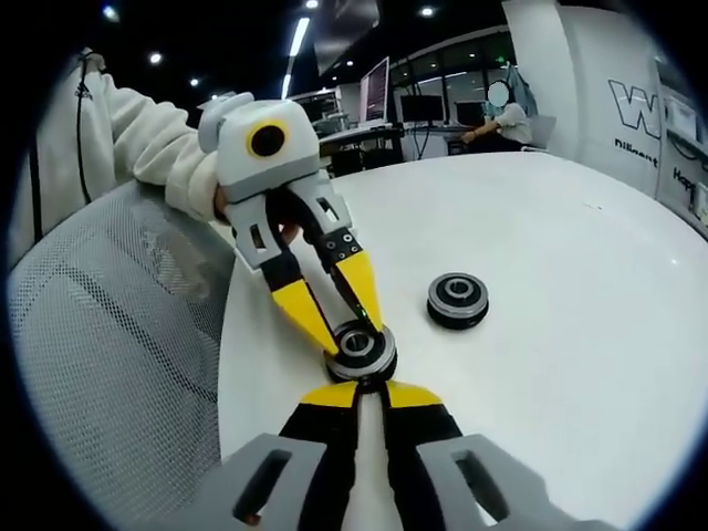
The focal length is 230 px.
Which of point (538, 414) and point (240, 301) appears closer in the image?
point (538, 414)

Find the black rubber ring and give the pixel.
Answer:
(387, 353)

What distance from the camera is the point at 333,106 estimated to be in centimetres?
385.3

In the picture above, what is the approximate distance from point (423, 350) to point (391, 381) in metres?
0.03

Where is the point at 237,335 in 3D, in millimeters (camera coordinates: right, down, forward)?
(-108, 55, 174)

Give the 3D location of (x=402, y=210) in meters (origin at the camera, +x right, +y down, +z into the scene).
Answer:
(0.054, -0.085, 0.319)

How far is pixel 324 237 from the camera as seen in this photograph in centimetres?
14.5

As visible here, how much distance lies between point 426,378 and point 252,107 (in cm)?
19.7

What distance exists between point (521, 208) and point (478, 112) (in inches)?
123.46

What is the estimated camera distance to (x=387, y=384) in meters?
0.11

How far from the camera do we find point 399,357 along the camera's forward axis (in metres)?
0.14

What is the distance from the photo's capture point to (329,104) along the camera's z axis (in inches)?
148.64

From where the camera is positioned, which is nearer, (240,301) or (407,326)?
(407,326)

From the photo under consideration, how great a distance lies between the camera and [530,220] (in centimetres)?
24.8

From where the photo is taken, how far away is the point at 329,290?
203 mm

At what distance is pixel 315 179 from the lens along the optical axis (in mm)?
158

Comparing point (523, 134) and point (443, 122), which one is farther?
point (443, 122)

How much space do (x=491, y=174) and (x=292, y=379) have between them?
53.6cm
